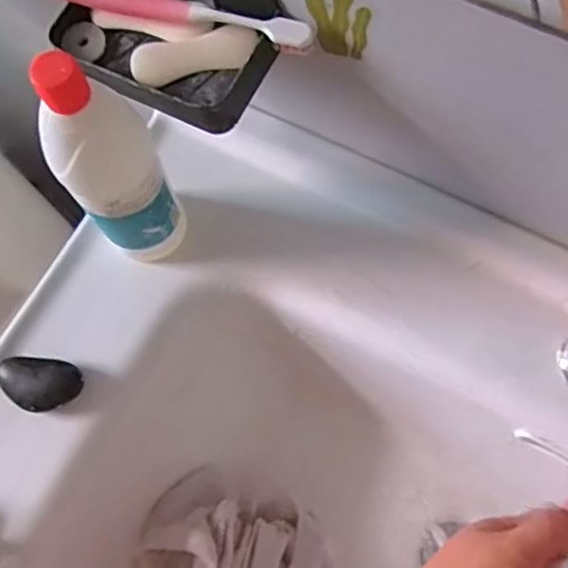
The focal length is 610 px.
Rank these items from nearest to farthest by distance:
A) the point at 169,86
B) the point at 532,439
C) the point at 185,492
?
1. the point at 169,86
2. the point at 532,439
3. the point at 185,492

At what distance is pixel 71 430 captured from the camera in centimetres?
45.3

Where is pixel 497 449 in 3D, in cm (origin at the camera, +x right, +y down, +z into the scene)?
(19.8, 15.4, 56.6)

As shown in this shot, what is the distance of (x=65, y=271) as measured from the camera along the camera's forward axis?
1.591ft

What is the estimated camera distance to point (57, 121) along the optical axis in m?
0.322

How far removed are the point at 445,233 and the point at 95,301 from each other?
0.926 ft

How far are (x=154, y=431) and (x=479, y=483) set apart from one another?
0.311 meters

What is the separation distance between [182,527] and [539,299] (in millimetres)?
333

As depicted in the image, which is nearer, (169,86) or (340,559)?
(169,86)

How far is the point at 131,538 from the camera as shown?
50.3 cm

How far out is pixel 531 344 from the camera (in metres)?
0.464

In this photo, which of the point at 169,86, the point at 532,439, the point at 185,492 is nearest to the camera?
the point at 169,86

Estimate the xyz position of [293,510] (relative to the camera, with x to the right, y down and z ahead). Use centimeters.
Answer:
(0.8, 20.3, 54.8)

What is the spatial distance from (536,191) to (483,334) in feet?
0.376

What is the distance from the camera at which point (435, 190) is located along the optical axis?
18.30 inches

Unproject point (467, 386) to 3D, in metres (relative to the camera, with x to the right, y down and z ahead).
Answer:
(0.144, 0.081, 0.479)

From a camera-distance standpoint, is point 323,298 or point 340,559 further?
point 340,559

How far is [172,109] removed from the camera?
37.5cm

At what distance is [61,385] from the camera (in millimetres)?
445

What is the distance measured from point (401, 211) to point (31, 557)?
1.219 feet

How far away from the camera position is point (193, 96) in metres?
0.385

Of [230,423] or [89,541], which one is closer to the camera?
[89,541]

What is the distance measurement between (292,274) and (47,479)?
0.241 meters
